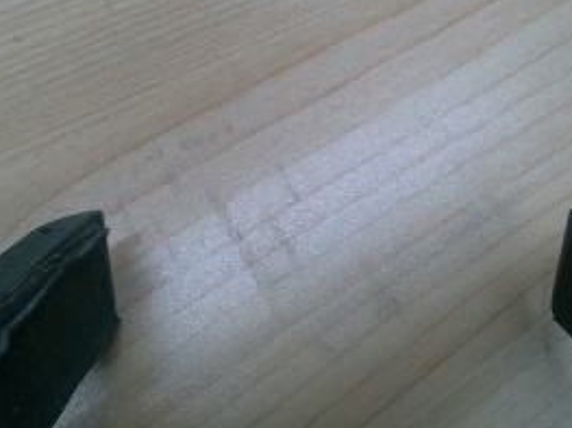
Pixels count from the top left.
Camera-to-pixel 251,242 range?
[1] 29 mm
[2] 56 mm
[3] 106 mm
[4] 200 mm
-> 3
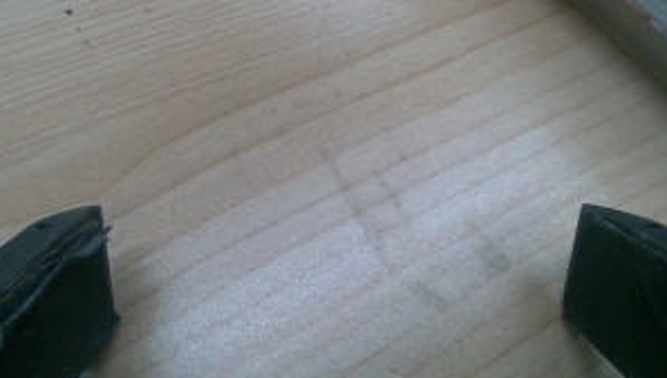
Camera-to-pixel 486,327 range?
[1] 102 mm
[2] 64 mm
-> 1
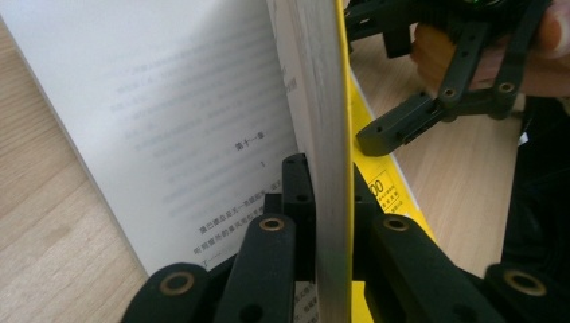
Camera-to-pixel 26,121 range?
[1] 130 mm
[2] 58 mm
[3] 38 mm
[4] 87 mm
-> 1
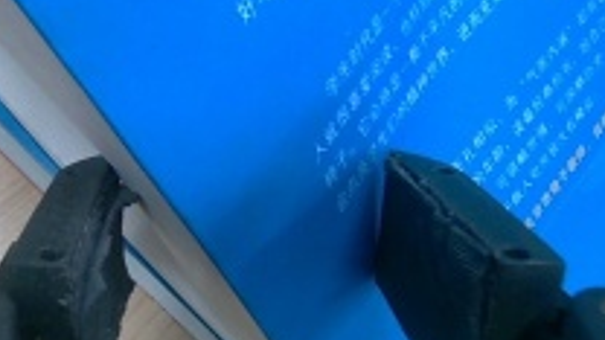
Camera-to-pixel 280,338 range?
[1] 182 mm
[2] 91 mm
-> 2
